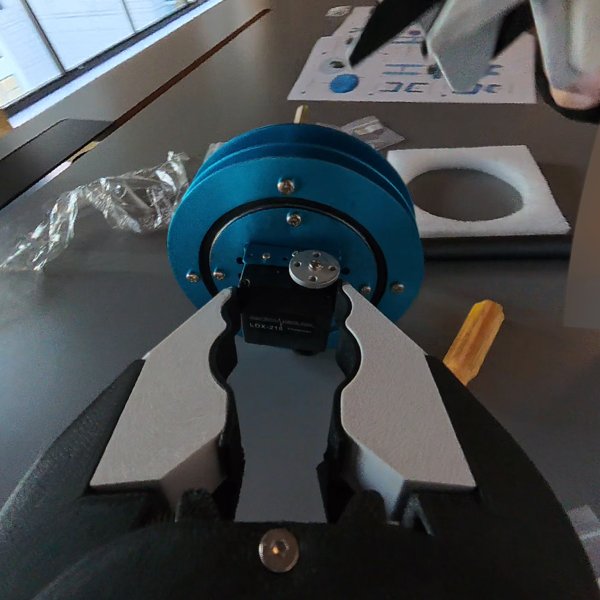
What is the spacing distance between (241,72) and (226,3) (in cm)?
50.1

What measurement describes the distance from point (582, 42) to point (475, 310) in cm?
12.2

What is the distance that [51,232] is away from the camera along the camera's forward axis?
0.300 metres

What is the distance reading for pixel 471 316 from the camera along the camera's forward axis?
19.9 centimetres

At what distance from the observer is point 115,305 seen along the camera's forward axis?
0.811 ft

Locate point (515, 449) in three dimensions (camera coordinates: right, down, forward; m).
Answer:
(0.044, 0.031, 0.068)

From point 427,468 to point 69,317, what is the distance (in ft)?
0.878

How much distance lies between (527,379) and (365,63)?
18.52 inches

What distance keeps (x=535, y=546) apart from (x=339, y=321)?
8.2cm

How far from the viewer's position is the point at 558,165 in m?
0.306

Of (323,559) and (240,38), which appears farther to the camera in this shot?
(240,38)

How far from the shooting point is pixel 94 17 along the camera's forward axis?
3.602 meters

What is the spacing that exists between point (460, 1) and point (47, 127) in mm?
576

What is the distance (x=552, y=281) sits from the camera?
0.742 ft

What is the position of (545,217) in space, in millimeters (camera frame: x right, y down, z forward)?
(172, -56, 244)

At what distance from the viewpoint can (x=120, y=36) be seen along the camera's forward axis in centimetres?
391.8

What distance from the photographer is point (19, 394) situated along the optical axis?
204 mm

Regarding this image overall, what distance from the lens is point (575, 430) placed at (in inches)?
6.53

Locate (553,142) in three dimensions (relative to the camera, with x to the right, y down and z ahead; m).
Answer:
(0.237, -0.144, 0.330)

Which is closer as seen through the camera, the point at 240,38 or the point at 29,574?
the point at 29,574
